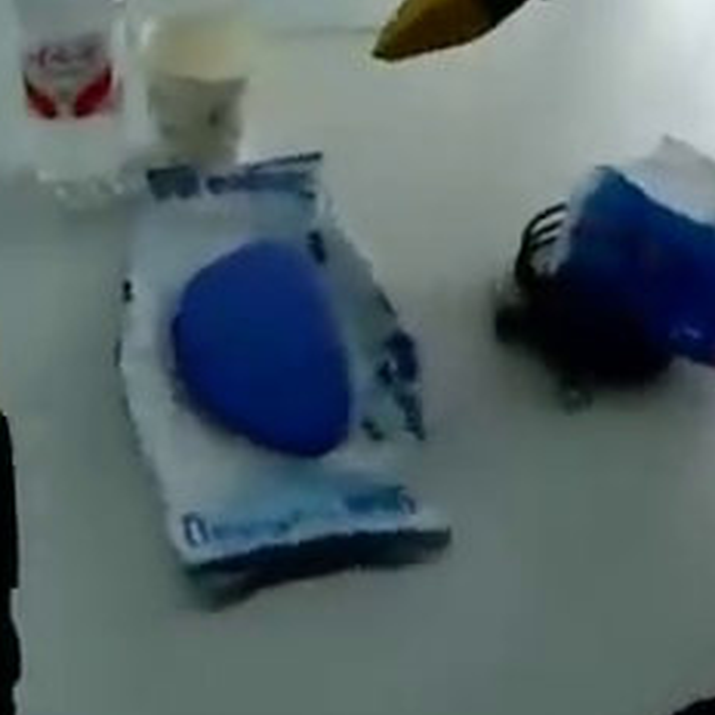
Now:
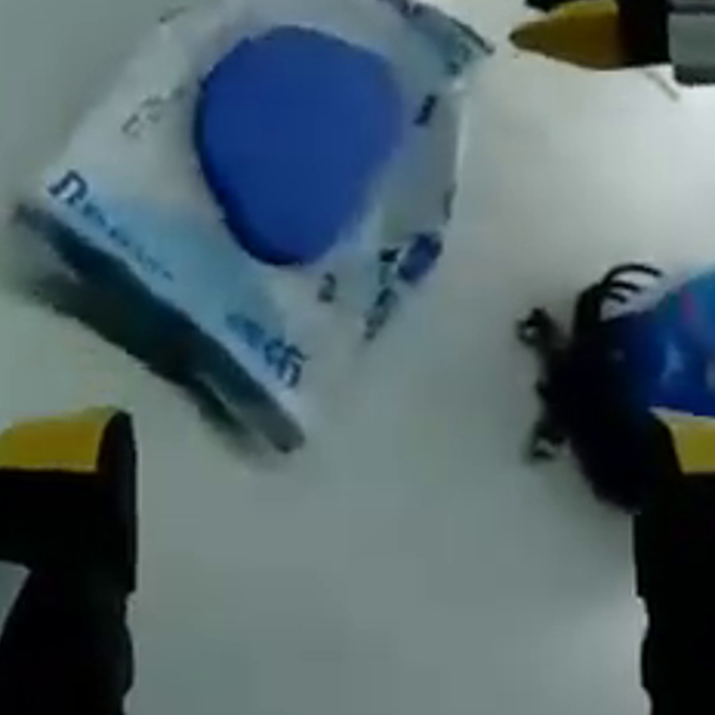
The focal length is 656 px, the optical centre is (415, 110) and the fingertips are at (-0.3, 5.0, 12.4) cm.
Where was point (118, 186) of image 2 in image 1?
[215, 497]
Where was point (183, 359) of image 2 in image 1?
[344, 556]
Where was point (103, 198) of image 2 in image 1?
[216, 515]
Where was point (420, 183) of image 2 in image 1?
[359, 302]
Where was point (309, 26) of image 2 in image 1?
[199, 267]
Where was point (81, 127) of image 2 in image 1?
[161, 480]
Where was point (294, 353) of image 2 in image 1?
[397, 490]
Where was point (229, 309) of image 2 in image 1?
[343, 502]
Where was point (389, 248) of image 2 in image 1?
[379, 366]
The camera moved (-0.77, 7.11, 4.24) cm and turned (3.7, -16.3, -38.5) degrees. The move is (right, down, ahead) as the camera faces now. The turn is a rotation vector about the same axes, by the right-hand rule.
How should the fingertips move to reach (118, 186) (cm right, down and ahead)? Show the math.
Match in image 1: (215, 497)
Lens distortion: too large to triangulate
Estimated depth ~ 17.3 cm
Right of the camera ~ -8.5 cm
Down from the camera ~ 2.2 cm
From the fingertips = (right, down, depth) - fingertips = (-8.5, 2.2, 17.3) - (-0.3, 5.0, 12.4) = (-8.2, -2.8, 4.9) cm
Is that point where the fingertips would close? no
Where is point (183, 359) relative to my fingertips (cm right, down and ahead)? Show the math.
Match in image 1: (344, 556)
Lens distortion: too large to triangulate
Estimated depth ~ 16.9 cm
Right of the camera ~ -6.6 cm
Down from the camera ~ 7.1 cm
From the fingertips = (right, down, depth) - fingertips = (-6.6, 7.1, 16.9) - (-0.3, 5.0, 12.4) = (-6.3, 2.1, 4.5) cm
Is that point where the fingertips would close? no
